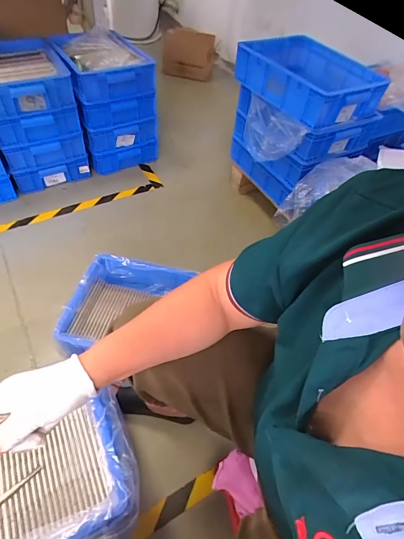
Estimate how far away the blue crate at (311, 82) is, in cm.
101.5
